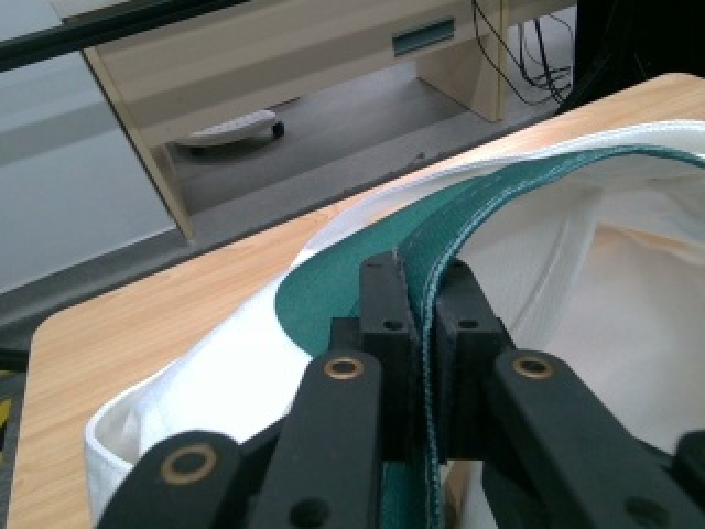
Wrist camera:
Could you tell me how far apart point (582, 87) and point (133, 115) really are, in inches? 51.0 inches
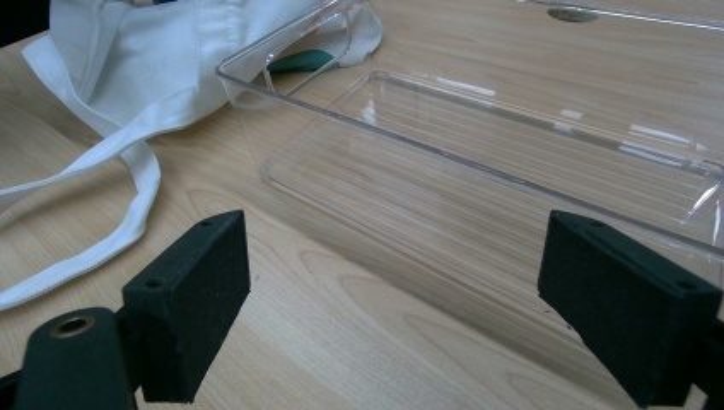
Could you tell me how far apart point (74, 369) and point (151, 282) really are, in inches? 0.7 inches
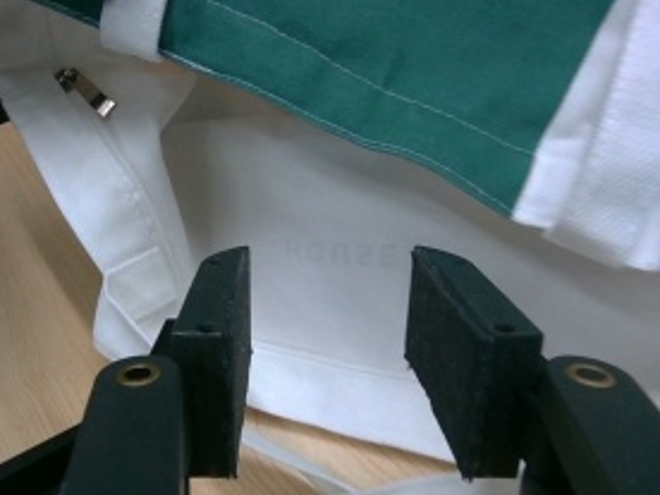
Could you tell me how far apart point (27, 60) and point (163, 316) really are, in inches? 4.8 inches
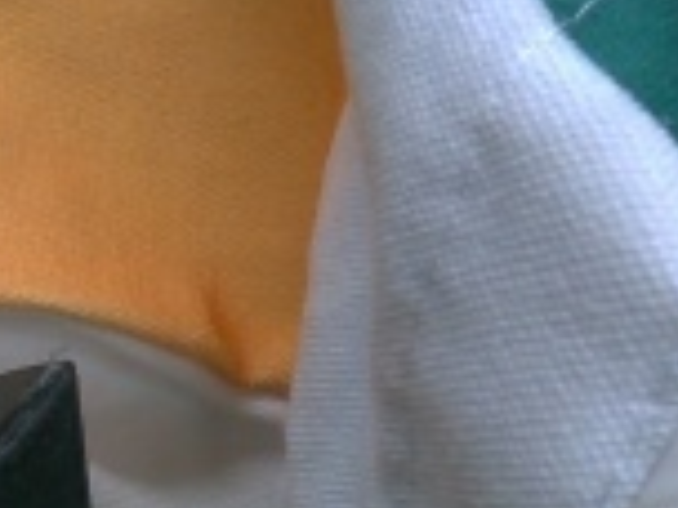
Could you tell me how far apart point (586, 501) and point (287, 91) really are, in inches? 3.9 inches
